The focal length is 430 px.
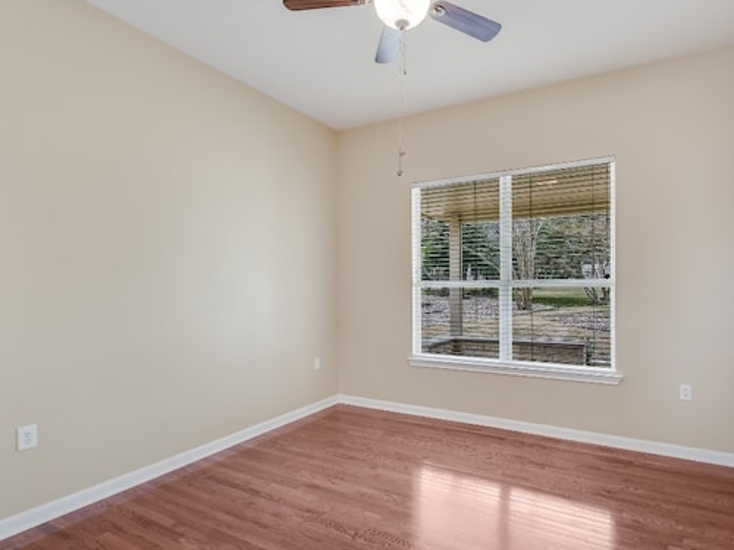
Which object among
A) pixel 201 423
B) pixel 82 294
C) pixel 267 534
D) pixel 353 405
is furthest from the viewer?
pixel 353 405

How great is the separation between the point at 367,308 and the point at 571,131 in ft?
7.80

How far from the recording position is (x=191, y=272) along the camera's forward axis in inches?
124

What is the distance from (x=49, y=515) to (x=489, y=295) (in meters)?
3.19

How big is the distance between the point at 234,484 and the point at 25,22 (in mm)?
2738

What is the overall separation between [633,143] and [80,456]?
403 centimetres

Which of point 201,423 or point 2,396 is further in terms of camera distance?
point 201,423

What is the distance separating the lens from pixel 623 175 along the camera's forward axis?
301 cm

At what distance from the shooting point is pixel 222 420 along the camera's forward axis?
335 centimetres

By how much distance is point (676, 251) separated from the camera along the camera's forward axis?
9.23 ft

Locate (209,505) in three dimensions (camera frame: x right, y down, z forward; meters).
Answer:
(-0.87, 1.28, 2.50)

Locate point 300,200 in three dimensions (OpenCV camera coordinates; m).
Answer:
(-0.59, -0.69, 4.07)

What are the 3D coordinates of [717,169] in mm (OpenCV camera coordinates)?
(2320, -701, 2674)

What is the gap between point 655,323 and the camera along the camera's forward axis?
9.47ft

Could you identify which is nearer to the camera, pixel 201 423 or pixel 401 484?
pixel 401 484

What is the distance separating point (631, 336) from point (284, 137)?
10.6ft

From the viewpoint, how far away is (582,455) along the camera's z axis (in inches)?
114

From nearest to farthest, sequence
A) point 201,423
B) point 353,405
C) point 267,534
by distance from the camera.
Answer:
point 267,534 → point 201,423 → point 353,405

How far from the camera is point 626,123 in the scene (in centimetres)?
299

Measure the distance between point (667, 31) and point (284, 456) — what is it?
3748mm

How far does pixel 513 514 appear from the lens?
2218 mm

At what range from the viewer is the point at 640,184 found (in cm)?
294

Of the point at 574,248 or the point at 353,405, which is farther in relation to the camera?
the point at 353,405
